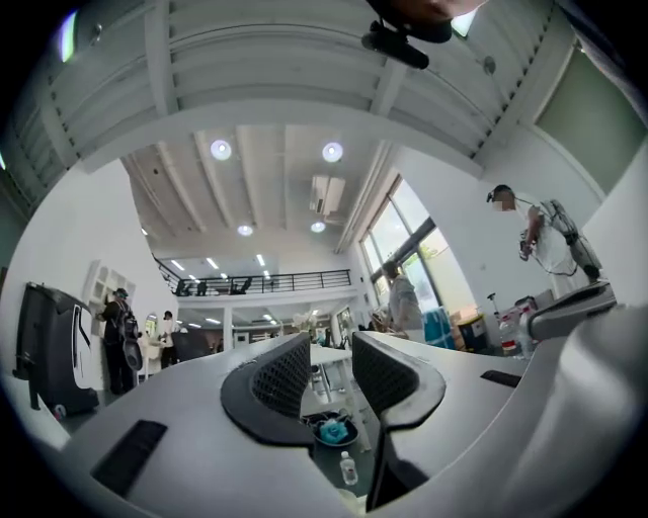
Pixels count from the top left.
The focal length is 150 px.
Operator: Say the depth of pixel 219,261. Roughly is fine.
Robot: 626 centimetres
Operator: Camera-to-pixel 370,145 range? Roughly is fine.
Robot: 410 centimetres
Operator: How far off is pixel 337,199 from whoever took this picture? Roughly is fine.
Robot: 521 centimetres
